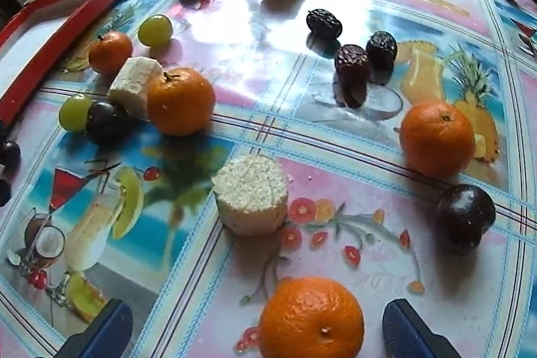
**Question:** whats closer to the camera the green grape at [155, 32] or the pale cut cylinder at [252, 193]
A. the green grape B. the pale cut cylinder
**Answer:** B

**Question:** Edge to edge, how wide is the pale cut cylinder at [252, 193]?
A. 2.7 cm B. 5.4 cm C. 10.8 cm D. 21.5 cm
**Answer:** A

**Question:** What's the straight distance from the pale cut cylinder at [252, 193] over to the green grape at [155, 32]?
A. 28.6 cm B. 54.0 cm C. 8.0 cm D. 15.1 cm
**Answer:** D

